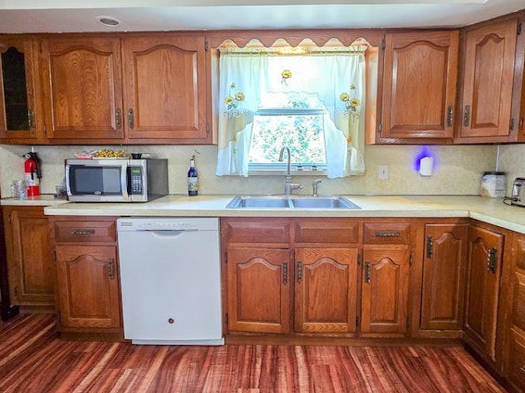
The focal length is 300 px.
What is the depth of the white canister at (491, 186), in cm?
232.6
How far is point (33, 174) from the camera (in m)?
2.452
